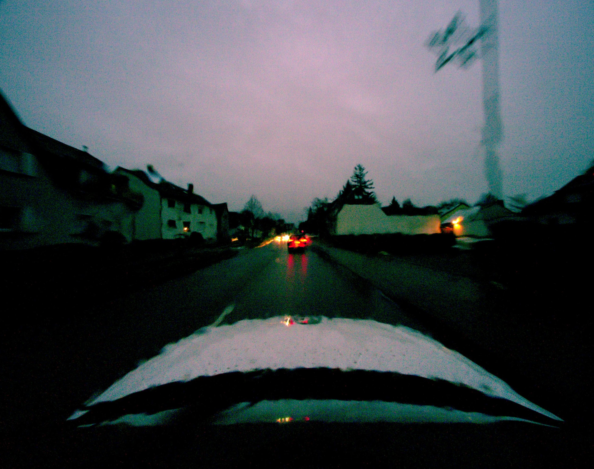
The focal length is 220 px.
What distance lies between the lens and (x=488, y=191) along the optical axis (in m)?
5.45

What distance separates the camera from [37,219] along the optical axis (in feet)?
38.8

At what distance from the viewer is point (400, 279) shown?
697cm

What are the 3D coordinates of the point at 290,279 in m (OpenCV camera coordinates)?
(-0.37, 1.58, 7.71)

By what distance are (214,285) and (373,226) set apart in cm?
3869

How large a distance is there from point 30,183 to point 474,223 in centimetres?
4905

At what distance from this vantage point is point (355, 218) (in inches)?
1659

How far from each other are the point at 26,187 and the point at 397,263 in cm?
1876

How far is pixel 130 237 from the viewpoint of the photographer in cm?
1919

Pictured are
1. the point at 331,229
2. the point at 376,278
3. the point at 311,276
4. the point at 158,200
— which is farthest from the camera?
the point at 331,229

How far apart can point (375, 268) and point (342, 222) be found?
33351mm

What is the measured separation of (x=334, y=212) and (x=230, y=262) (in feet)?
114

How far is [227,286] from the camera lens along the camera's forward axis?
265 inches

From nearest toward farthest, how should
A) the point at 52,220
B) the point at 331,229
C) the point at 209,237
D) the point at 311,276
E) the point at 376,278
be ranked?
the point at 376,278 → the point at 311,276 → the point at 52,220 → the point at 209,237 → the point at 331,229

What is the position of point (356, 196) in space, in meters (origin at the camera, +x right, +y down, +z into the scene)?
(10.68, -7.06, 43.05)

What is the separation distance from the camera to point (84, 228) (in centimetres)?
1504

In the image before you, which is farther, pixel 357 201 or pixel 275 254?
pixel 357 201

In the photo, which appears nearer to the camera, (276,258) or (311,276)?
(311,276)

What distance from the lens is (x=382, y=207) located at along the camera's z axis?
1705 inches

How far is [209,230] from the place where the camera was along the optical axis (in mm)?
41160

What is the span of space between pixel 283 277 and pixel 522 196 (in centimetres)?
4666

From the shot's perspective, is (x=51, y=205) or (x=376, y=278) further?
(x=51, y=205)

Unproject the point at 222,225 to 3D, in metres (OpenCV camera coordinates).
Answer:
(-17.24, -1.57, 48.79)
